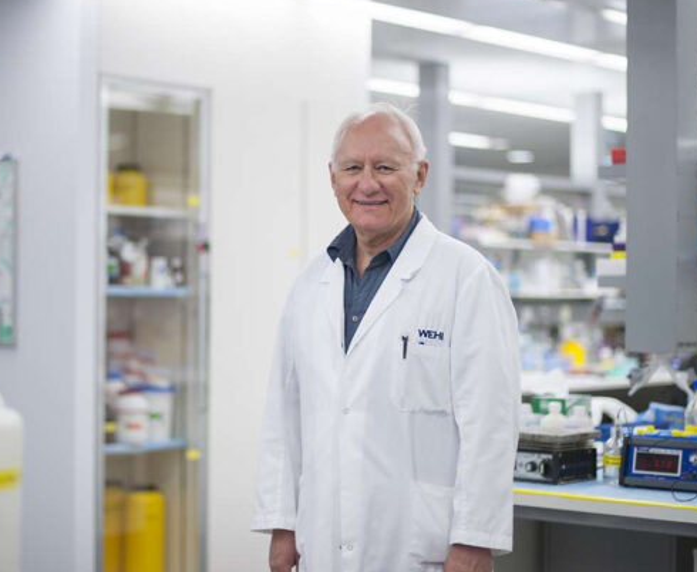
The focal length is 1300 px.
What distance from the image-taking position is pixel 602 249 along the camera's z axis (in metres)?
10.6

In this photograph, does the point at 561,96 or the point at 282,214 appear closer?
the point at 282,214

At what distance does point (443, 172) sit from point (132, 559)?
13.3 feet

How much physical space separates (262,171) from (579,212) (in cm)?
516

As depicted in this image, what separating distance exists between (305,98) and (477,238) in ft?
11.6

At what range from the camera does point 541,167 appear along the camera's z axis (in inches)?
675

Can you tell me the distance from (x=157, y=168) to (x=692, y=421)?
268 cm

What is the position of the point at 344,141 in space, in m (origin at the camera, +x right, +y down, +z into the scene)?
(-0.01, -0.34, 3.06)

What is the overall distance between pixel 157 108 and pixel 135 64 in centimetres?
26

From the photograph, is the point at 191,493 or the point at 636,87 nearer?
the point at 636,87

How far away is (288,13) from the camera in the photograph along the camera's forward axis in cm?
630

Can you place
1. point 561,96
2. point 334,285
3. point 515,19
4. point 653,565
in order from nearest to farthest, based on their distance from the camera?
point 334,285 < point 653,565 < point 515,19 < point 561,96

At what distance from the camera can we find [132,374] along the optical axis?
586cm

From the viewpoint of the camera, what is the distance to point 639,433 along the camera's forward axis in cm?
407

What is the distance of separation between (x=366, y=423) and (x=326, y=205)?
356 cm

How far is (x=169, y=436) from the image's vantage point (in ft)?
19.6

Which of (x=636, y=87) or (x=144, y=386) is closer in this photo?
(x=636, y=87)

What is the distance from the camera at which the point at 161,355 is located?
5956 millimetres

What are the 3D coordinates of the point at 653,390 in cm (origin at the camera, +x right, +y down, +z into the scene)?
(170, 58, 731)

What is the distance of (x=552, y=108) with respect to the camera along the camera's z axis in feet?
37.2

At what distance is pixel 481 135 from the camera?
13390 mm

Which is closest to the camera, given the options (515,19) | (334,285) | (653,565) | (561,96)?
(334,285)

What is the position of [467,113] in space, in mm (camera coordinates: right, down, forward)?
(1046, -1522, 11492)
